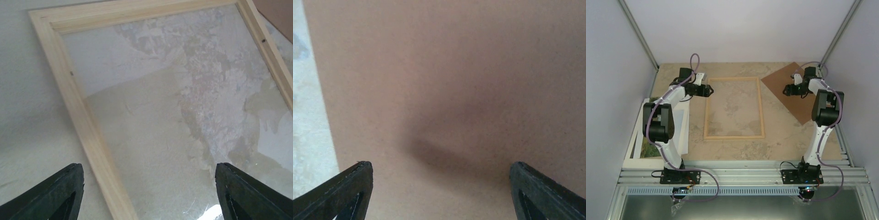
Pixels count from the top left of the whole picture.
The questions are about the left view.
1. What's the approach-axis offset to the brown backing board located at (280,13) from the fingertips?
The forward distance from the fingertips along the gripper's pointing direction to the brown backing board located at (280,13) is 328 millimeters.
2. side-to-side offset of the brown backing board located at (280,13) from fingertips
Lining my fingers up with the brown backing board located at (280,13) takes a sideways move of 258 millimeters to the right.
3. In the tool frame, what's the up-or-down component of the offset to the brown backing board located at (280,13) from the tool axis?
On the wrist cam picture, the brown backing board located at (280,13) is away from where the fingers aim, vertically, by 93 millimeters up.
